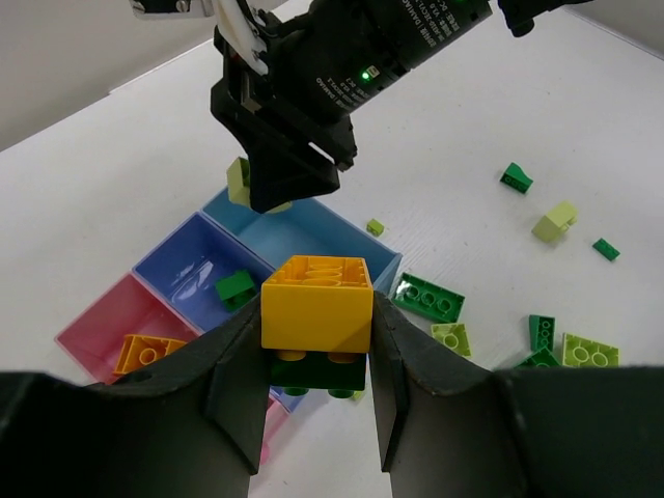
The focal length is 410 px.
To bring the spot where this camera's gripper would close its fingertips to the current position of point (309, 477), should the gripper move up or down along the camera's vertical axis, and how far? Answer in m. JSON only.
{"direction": "down", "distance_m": 0.163}

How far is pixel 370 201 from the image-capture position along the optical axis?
44.9 cm

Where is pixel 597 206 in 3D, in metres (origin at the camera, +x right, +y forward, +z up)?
(0.292, 0.448, 0.053)

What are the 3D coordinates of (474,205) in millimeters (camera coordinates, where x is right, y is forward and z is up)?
(154, 448, 54)

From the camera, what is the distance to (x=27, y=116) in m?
0.487

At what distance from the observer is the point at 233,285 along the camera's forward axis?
1.187 feet

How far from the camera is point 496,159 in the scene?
1.571 ft

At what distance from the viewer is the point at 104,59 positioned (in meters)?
0.507

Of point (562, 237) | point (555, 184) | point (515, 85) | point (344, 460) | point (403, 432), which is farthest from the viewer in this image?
point (515, 85)

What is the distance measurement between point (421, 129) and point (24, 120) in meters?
0.484

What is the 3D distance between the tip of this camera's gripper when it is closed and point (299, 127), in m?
0.122

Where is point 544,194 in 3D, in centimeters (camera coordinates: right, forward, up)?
(23.6, 45.6, 6.8)

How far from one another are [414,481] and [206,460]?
0.121 ft

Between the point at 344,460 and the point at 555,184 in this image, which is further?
the point at 555,184

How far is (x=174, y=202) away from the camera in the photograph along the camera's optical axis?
447 mm

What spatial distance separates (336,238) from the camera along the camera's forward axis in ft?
1.270

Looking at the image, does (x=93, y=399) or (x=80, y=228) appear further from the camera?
(x=80, y=228)

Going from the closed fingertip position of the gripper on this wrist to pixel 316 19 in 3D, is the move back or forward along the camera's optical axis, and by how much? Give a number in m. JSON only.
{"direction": "forward", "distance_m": 0.055}

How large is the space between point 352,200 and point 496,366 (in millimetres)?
222

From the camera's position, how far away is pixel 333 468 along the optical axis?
1.076ft

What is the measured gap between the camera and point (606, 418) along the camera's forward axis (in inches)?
1.23

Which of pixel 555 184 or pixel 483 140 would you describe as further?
pixel 483 140

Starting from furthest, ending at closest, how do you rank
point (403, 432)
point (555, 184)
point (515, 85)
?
point (515, 85)
point (555, 184)
point (403, 432)

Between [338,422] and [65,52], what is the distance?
0.513 meters

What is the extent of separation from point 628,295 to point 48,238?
598 millimetres

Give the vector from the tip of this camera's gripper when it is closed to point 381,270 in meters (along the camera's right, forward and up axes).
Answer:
(0.048, 0.222, 0.002)

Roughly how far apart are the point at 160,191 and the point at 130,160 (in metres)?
0.063
